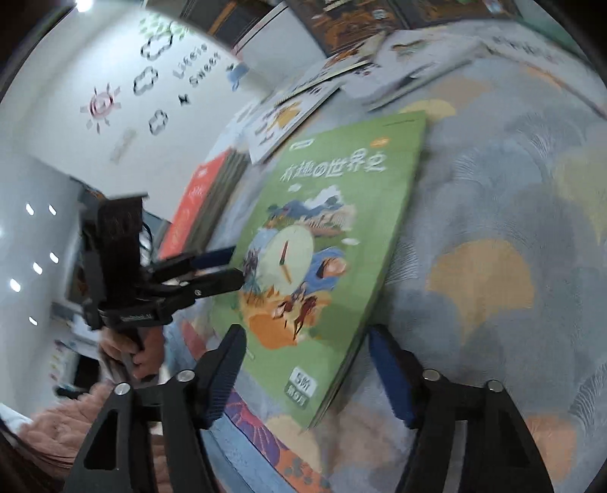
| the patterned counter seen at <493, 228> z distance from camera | 86 millimeters |
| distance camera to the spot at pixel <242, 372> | 178 millimeters |
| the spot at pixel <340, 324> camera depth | 125 millimeters |
